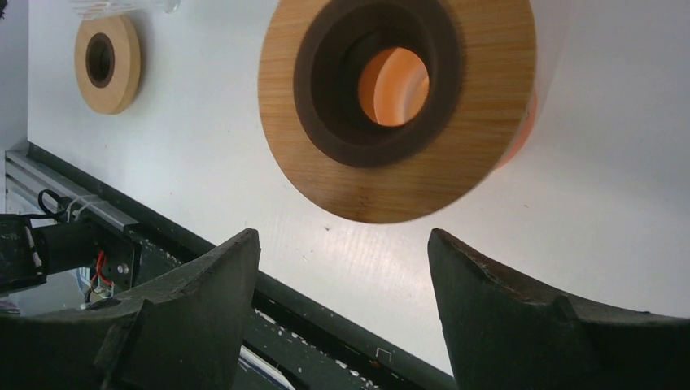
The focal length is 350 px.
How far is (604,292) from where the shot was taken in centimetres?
20.8

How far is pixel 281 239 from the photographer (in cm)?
32.7

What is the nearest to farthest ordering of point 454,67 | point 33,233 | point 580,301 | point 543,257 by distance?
point 580,301
point 454,67
point 543,257
point 33,233

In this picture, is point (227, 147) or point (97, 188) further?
point (97, 188)

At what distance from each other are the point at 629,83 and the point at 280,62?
19.1cm

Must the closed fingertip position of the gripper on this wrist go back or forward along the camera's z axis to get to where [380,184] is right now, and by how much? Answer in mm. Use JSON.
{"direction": "back", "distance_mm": 32}

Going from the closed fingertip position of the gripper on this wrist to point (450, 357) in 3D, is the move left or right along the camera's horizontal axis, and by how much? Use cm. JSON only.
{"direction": "right", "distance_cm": 3.6}

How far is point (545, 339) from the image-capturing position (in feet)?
0.205

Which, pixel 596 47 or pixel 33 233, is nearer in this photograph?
pixel 596 47

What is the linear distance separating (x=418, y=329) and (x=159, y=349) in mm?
233

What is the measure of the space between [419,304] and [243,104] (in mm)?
238

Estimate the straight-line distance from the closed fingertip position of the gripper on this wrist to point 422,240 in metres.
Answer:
0.125

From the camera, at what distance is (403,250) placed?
0.880ft

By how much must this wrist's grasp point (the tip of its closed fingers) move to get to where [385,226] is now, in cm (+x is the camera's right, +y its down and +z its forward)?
(3.1, 0.7, 12.4)

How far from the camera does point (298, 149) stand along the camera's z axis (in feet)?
0.437

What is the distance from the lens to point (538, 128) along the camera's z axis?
216mm

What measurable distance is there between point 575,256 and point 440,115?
0.548 feet

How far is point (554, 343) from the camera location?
0.060 meters

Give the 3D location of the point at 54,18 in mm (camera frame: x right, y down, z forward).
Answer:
(-414, -249, 490)

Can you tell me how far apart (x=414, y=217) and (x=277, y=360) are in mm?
288

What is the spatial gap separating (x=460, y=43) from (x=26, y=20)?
73.7 cm

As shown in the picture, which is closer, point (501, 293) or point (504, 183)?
point (501, 293)

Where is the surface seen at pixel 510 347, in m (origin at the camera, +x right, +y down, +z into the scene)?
(0.036, 0.033, 0.076)

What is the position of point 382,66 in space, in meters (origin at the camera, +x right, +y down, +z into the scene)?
(0.014, -0.051, 0.138)

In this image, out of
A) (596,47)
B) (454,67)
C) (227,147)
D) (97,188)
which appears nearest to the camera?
(454,67)

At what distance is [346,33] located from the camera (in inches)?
4.88

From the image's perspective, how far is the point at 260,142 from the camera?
0.328 m
